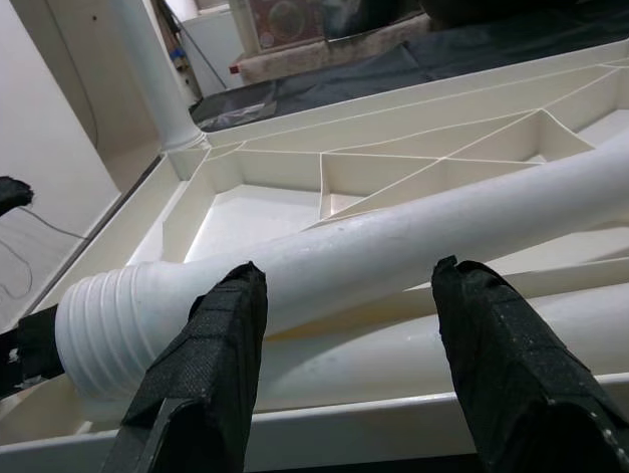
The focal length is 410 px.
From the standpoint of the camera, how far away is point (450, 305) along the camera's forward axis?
91 mm

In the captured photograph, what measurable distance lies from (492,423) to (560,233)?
114 millimetres

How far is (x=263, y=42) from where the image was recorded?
1.000m

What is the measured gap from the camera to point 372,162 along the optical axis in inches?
10.95

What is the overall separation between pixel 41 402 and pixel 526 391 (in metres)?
0.198

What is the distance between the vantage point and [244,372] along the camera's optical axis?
3.11 inches

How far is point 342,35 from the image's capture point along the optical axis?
3.200ft

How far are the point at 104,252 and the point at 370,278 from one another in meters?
0.204

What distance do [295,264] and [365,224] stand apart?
31mm

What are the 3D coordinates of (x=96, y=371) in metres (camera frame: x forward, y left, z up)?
(0.151, 0.081, -0.050)

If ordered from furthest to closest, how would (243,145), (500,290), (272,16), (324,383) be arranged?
1. (272,16)
2. (243,145)
3. (324,383)
4. (500,290)

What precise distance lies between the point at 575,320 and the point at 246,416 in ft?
0.341

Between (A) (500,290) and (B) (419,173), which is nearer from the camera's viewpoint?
(A) (500,290)

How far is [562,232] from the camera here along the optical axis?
0.159m

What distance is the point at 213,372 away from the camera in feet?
0.209

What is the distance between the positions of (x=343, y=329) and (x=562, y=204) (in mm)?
95

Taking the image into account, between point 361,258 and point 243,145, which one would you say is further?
point 243,145

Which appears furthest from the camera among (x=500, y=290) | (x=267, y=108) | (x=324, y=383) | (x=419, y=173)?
(x=267, y=108)

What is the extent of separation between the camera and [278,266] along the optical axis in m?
0.149

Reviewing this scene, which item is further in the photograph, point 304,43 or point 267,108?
point 304,43

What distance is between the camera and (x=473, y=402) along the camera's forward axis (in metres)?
0.079

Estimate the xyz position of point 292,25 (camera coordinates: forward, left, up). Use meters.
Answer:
(0.974, 0.053, 0.509)

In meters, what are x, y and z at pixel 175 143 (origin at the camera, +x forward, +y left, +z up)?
(0.405, 0.139, 0.093)
